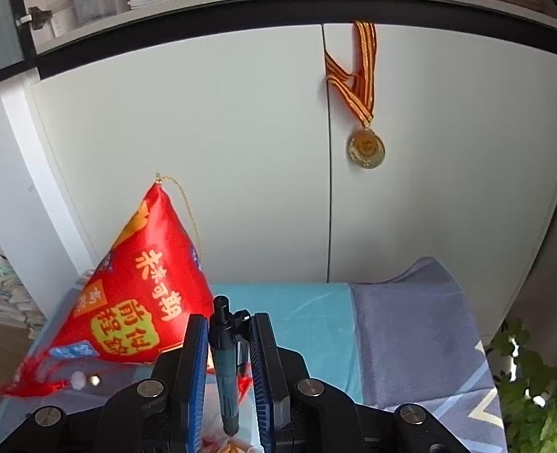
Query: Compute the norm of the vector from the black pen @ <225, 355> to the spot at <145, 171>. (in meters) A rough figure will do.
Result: 0.52 meters
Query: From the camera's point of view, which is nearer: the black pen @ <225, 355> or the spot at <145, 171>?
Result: the black pen @ <225, 355>
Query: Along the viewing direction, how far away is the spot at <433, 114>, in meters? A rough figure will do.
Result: 0.49 meters
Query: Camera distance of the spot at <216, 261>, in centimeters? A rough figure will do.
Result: 69 centimeters
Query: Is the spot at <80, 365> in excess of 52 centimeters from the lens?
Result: no
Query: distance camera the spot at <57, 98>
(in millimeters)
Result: 479 millimeters
